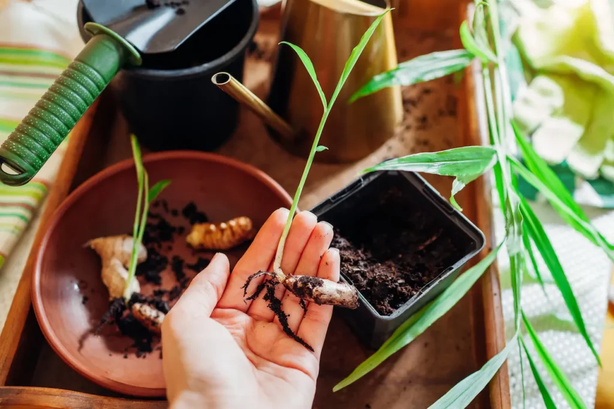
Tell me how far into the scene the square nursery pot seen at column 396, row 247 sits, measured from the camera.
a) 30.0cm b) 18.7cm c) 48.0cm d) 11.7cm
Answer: c)
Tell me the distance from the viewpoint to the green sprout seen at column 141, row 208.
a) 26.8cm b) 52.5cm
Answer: b)
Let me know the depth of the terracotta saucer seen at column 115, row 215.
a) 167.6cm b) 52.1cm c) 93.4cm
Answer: b)
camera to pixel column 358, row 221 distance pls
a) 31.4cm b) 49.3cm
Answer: b)
